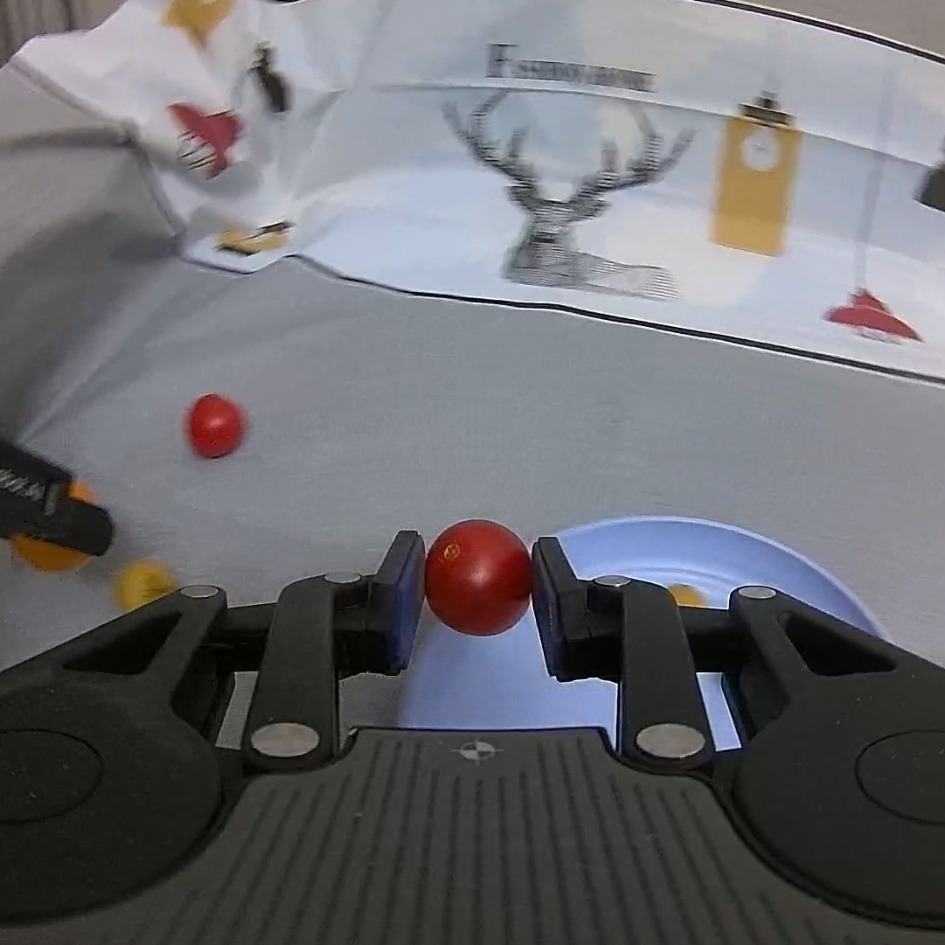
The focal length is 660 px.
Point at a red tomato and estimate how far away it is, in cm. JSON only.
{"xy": [479, 577], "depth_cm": 12.9}
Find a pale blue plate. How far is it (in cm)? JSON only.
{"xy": [748, 555], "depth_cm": 26.4}
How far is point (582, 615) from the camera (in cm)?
9.9
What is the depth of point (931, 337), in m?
0.411
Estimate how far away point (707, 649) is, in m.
0.088
